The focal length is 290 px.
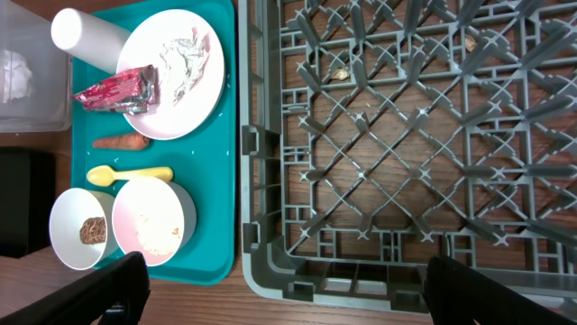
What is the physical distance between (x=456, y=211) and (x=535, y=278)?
0.083 metres

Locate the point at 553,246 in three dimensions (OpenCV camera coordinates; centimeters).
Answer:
(25.5, 8.1, 27.7)

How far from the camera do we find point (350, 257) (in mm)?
342

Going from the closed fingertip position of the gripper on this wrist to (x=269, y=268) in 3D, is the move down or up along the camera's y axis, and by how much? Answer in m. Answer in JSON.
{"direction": "down", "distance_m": 0.078}

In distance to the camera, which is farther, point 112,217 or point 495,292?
point 112,217

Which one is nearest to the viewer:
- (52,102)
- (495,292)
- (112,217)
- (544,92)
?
(495,292)

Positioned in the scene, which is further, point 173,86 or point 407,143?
point 173,86

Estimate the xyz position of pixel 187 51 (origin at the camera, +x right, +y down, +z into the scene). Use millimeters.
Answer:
(-142, -157, 418)

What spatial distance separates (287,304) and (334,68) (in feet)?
0.987

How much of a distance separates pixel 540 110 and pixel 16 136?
2.604 feet

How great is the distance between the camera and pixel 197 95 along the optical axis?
409 mm

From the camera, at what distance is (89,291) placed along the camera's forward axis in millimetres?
68

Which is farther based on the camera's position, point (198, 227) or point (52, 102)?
point (52, 102)

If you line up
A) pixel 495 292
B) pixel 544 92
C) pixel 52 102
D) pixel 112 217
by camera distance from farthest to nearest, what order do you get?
pixel 52 102 > pixel 112 217 > pixel 544 92 > pixel 495 292

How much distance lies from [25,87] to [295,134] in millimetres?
419

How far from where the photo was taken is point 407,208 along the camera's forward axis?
32.6 centimetres

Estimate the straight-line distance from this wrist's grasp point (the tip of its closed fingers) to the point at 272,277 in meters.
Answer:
0.220

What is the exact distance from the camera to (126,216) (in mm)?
415

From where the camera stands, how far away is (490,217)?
0.973ft

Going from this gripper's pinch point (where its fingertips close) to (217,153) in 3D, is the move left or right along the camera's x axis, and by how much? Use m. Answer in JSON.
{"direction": "left", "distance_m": 0.094}

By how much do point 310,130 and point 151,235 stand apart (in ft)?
0.913

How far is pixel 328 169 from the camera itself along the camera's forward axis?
0.351m

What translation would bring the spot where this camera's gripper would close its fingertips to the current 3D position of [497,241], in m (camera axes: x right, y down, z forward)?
(0.170, 0.030, 0.139)

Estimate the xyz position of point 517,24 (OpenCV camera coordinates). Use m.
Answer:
(0.235, -0.138, 0.293)

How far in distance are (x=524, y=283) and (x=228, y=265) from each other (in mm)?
316

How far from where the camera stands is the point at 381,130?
1.109 feet

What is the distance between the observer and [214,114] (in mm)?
410
